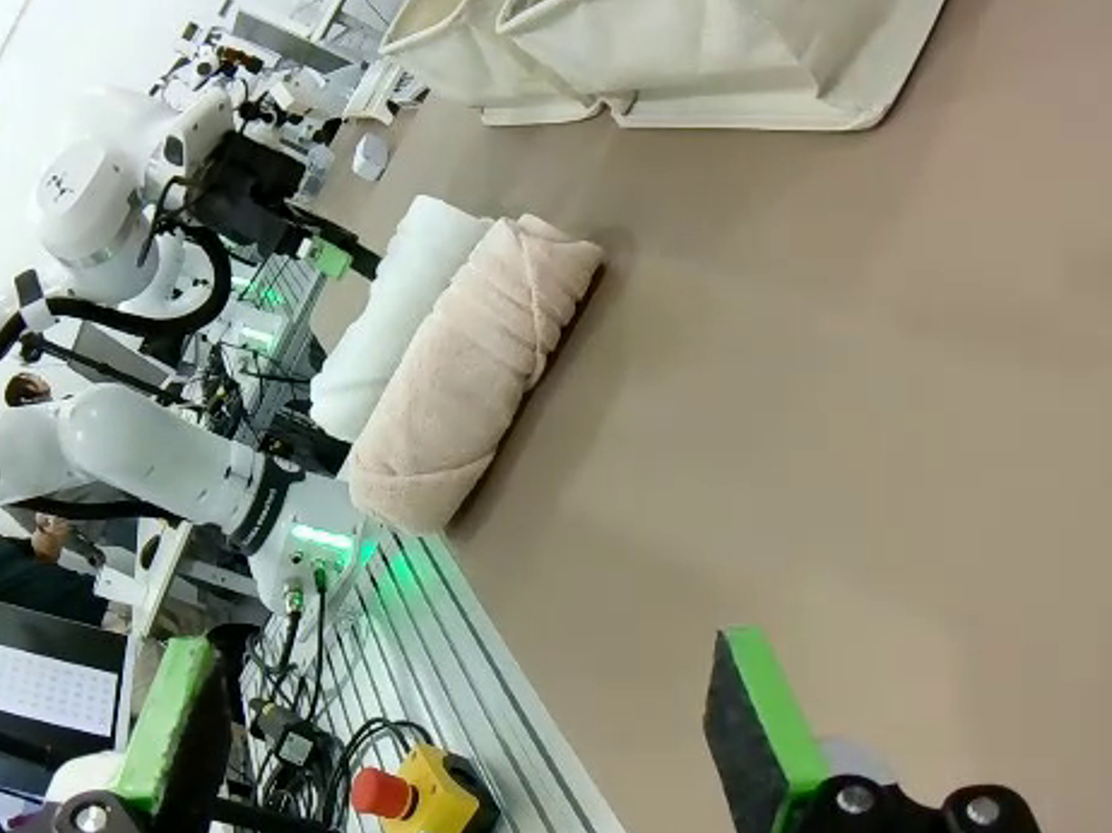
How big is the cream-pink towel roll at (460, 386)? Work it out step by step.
True span ≈ 21.7 cm
Edge pixels: (385, 522), (550, 225)
Span in pixels = √((550 − 385)² + (522 − 225)²) = 340 px
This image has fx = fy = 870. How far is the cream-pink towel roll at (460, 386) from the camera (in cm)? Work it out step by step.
Distance = focal length × true span ÷ span in pixels = 870 × 21.7 ÷ 340 = 55.5 cm
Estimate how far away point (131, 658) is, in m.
1.31
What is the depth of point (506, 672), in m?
0.71
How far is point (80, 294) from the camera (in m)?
0.74
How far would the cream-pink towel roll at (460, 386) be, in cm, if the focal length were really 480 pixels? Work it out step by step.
Distance = focal length × true span ÷ span in pixels = 480 × 21.7 ÷ 340 = 30.6 cm
